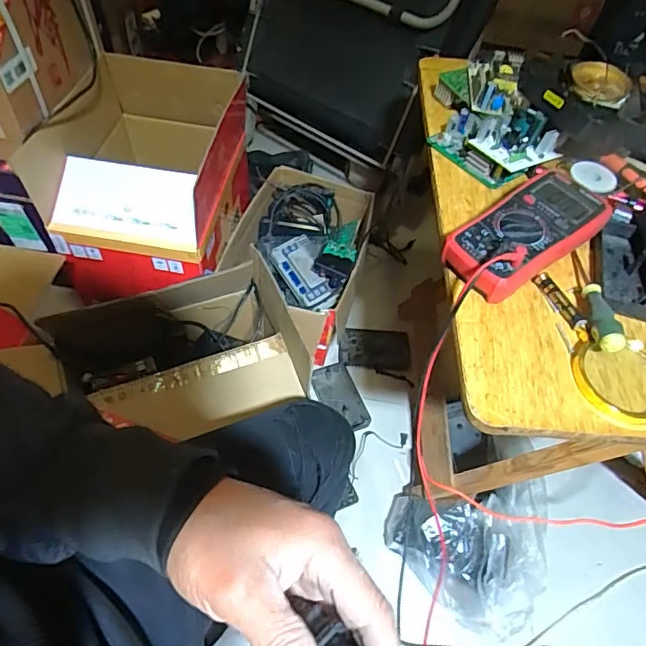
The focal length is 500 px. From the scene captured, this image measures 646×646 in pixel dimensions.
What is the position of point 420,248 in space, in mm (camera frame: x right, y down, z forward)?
(257, -196, 1320)

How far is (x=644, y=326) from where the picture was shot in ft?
1.695

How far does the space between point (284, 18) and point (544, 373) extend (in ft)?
3.364

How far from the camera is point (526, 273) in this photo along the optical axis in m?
0.513

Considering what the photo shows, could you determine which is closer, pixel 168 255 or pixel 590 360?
pixel 590 360

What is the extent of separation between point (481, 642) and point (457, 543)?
0.553 feet

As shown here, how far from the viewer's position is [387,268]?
1.272 m

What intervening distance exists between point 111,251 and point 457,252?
67.5 centimetres

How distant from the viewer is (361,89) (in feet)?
3.641

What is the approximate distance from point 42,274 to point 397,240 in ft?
2.815

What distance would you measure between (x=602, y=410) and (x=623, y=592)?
621 mm

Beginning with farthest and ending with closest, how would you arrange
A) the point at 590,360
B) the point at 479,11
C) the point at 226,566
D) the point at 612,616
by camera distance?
the point at 479,11 > the point at 612,616 > the point at 590,360 > the point at 226,566

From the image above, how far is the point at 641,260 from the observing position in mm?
540

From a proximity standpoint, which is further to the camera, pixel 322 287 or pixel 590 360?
pixel 322 287

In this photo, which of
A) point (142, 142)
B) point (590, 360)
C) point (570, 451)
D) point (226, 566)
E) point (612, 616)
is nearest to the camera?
point (226, 566)

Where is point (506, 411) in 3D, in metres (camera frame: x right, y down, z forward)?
(0.165, 0.080, 0.449)

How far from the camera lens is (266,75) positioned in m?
1.252

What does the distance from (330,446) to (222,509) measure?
0.344m

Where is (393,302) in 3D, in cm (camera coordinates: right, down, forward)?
(16.8, -4.9, 118.5)

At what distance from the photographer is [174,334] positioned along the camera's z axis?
792mm

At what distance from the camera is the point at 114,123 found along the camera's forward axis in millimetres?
1092

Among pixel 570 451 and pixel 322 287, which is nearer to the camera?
pixel 570 451

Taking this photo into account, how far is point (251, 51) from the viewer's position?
49.00 inches
